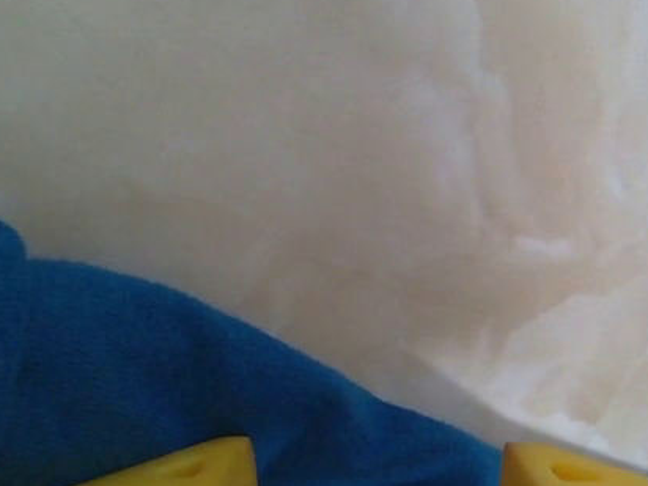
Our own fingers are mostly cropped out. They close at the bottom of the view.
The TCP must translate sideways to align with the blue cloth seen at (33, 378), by 4.3 cm left.
